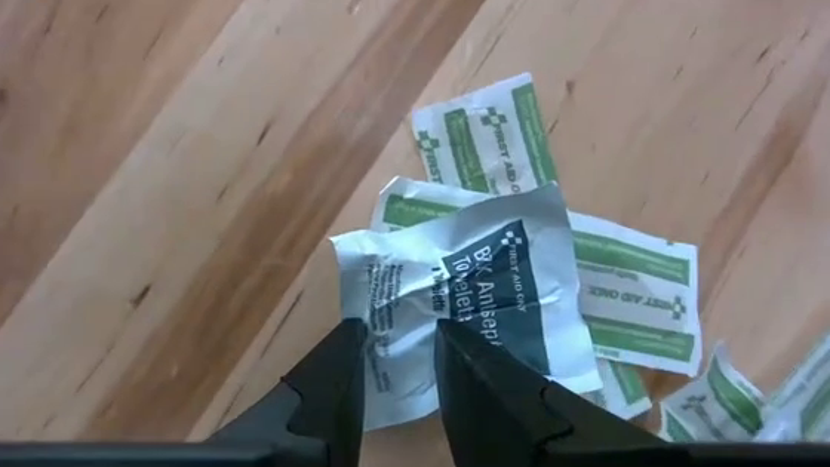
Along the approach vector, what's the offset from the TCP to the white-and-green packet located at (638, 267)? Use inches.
0.6 in

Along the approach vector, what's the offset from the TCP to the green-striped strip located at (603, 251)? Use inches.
0.6 in

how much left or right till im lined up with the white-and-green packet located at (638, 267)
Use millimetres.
59 mm right

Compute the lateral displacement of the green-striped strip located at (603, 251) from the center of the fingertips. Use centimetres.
5.0 cm right

